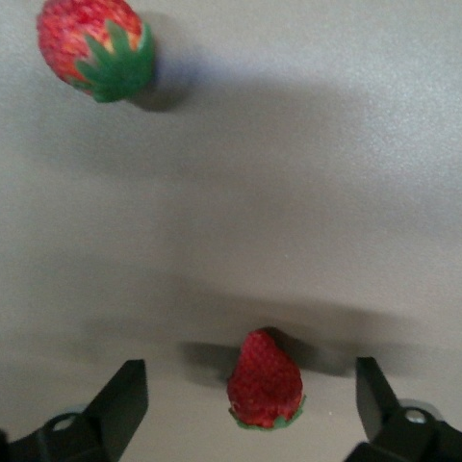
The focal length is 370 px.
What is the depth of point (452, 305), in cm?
15.1
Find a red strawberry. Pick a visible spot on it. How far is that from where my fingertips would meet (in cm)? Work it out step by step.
Where the fingertips would meet: at (252, 368), depth ≈ 16.4 cm
Red strawberry: at (265, 385), depth ≈ 14.2 cm
Ahead = object depth − fingertip depth = 14.2 − 16.4 = -2.2 cm
Right of the fingertips ≈ 0.6 cm
Down from the fingertips ≈ -0.1 cm
Straight-line distance = √(ahead² + right² + down²) = √((-2.2)² + 0.6² + (-0.1)²) = 2.3 cm
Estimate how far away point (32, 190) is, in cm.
14.4
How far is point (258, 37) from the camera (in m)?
0.125
